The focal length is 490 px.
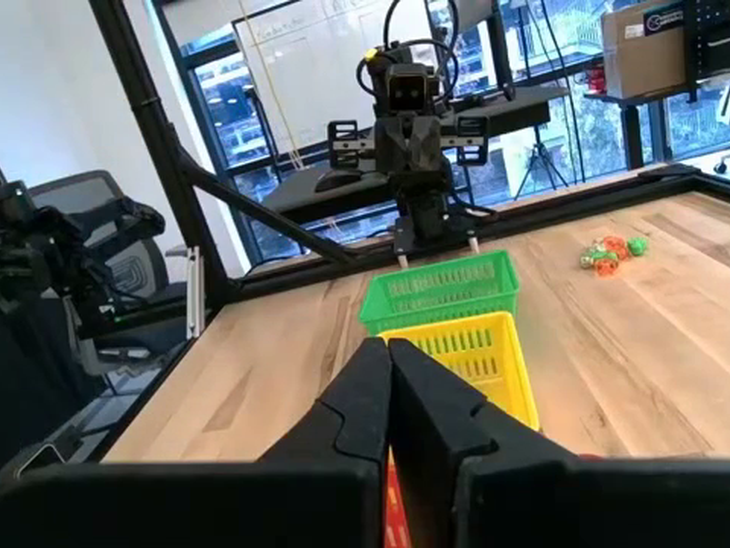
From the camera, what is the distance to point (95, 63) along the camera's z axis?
294.9cm

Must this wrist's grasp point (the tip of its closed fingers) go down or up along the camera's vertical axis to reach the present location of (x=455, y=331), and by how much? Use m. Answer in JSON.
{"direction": "down", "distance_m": 0.029}

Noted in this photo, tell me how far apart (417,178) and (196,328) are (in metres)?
0.39

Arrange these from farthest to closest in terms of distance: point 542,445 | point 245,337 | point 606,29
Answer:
point 606,29 → point 245,337 → point 542,445

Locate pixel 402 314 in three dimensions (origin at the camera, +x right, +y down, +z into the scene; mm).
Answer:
(34, 37, 458)

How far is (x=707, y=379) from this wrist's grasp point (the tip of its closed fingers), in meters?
0.34

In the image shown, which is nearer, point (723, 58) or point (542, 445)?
point (542, 445)

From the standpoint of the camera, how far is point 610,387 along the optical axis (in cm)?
37.3

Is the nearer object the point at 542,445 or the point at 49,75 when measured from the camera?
the point at 542,445

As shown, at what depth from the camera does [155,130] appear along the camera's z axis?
27.98 inches

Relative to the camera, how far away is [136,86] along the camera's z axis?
689 millimetres

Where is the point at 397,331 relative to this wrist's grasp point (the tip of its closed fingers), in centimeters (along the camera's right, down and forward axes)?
(2.2, 3.1, 32.0)

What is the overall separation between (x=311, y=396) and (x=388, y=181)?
0.39 m

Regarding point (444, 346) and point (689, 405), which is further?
point (444, 346)

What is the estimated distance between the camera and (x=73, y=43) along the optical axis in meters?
2.81

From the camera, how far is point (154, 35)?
3332 millimetres

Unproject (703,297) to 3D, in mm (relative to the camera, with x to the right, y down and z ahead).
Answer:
(303, 21, 451)

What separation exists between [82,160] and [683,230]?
3.05 metres

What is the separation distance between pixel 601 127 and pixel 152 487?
11.758ft

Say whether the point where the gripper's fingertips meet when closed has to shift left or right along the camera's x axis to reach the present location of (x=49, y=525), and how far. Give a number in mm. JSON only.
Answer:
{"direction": "left", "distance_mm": 30}

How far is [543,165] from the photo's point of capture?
3.04m

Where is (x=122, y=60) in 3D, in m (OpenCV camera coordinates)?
(-0.342, -0.301, 0.676)

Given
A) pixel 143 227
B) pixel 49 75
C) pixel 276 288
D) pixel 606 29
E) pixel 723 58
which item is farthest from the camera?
pixel 49 75

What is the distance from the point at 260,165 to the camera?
371.7 centimetres

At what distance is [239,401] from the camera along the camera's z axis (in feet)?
1.65

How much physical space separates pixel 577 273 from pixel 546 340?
145 millimetres

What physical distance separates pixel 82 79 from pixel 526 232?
10.016 ft
